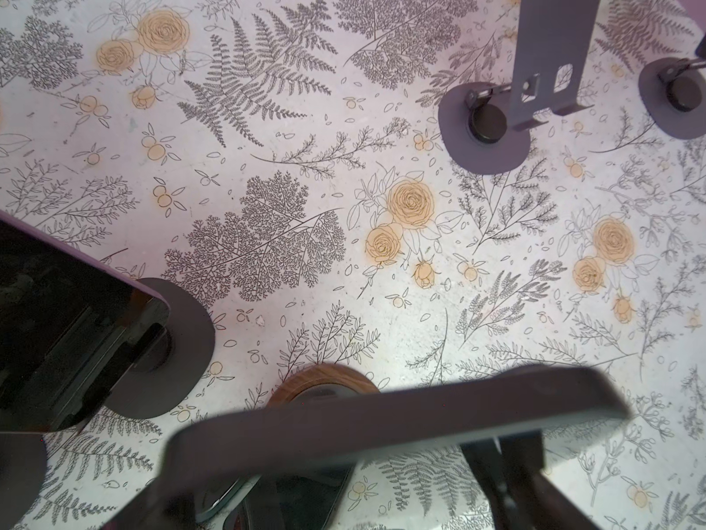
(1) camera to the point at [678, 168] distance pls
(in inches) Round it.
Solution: About 11 in
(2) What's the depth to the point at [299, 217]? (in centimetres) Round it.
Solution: About 23 cm
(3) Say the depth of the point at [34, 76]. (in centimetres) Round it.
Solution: About 23 cm
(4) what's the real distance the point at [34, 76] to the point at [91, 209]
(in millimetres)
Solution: About 109 mm
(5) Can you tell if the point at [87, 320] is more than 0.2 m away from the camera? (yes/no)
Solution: No
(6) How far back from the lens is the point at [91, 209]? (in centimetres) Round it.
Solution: About 21 cm
